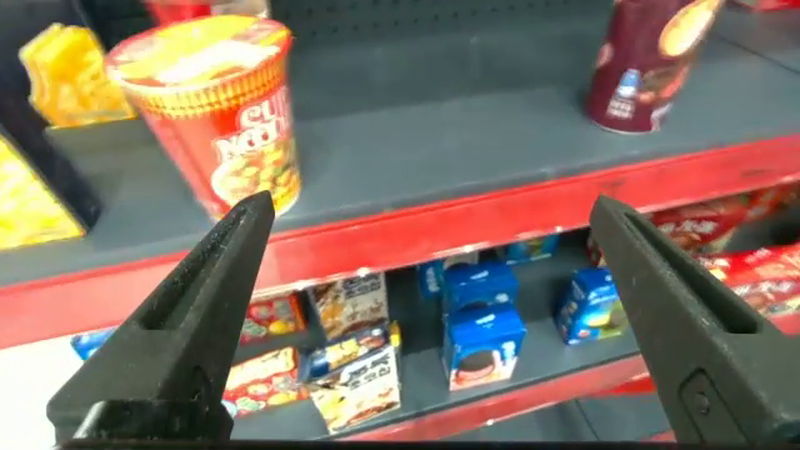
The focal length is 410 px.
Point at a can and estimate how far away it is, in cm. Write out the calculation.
Pixel: (656, 26)
Edge pixels: (606, 36), (687, 75)
Span in pixels = √((687 − 606)² + (75 − 36)²) = 90 px
Physical span ≈ 6.8 cm
Depth = focal length × physical span / span in pixels = 410 × 6.8 / 90 = 31.0 cm
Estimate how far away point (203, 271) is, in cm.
9.5
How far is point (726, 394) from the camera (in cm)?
7.3
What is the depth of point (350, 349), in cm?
49.2
